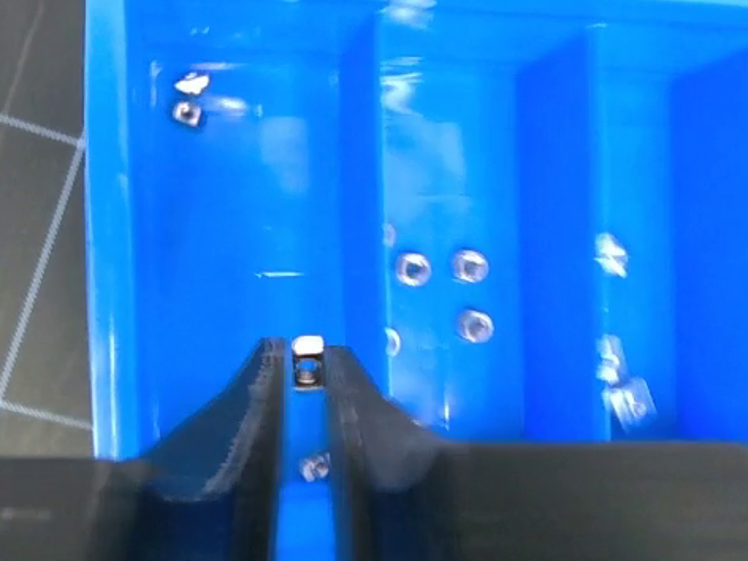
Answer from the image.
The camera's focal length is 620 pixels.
Considering only the image's vertical axis, the way the divider seen at column 358, row 216 lies from the single nut seen at column 186, row 111 is down.
In this photo, the way the divider seen at column 358, row 216 must go, left or right, to reach the single nut seen at column 186, row 111 is left.
